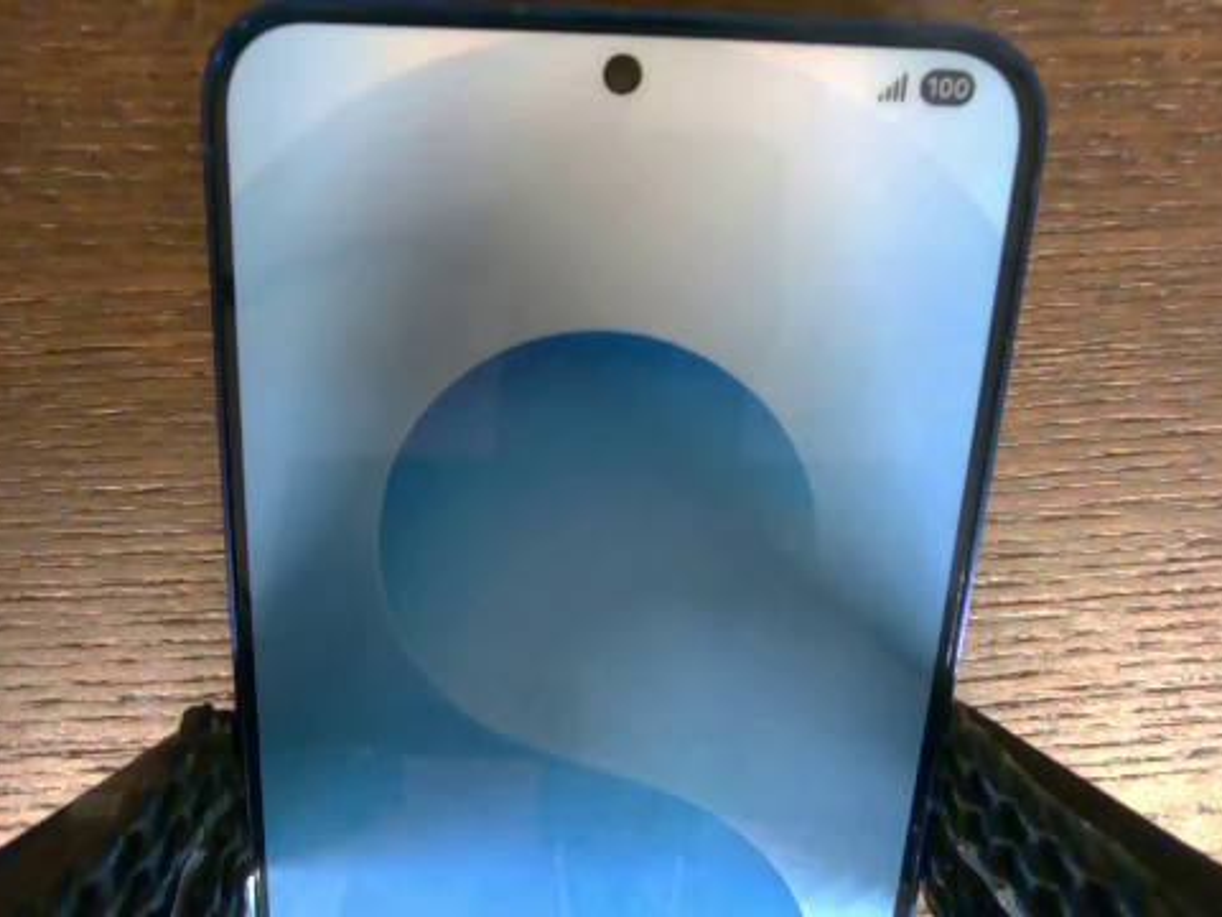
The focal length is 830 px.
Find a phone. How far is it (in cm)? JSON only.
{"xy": [622, 240], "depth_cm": 7.3}
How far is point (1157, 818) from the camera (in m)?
0.100
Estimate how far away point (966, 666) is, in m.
0.095
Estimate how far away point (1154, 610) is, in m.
0.093
